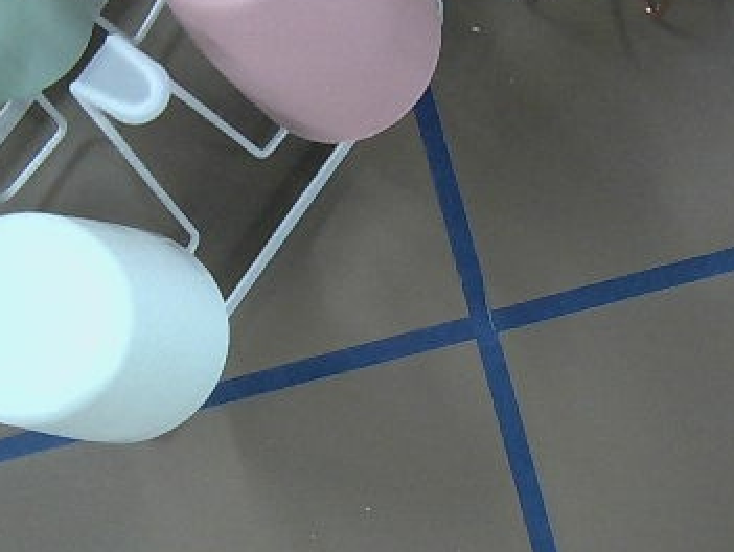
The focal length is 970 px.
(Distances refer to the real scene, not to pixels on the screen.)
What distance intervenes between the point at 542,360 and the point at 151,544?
0.595 ft

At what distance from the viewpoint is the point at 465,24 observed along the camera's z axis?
0.430 metres

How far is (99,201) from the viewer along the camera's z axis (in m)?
0.432

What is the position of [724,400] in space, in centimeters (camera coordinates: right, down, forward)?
(14.9, 5.2, 39.6)

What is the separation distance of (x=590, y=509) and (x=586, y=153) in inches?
5.94

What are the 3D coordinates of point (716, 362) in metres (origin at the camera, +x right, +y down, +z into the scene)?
(0.146, 0.036, 0.399)

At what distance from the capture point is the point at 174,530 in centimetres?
40.7

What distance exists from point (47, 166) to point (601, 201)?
0.787ft

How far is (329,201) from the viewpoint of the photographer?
0.423m

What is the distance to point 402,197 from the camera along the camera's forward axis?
42.1 cm

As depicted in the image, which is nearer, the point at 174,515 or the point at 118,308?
the point at 118,308

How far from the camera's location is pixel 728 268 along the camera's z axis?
0.404m

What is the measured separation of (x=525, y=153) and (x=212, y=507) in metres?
0.201

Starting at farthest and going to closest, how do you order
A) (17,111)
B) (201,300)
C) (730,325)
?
(17,111), (730,325), (201,300)

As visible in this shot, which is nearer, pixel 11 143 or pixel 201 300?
pixel 201 300

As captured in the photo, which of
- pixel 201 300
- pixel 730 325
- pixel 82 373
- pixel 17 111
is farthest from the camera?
pixel 17 111

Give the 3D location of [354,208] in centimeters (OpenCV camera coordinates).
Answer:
(-0.5, -2.9, 42.2)

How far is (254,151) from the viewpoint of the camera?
42.3cm

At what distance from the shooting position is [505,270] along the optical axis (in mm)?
412

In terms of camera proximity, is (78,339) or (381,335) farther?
(381,335)

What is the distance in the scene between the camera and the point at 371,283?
0.416 m

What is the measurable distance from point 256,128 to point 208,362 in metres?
0.145

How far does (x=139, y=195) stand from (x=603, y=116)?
0.665 ft
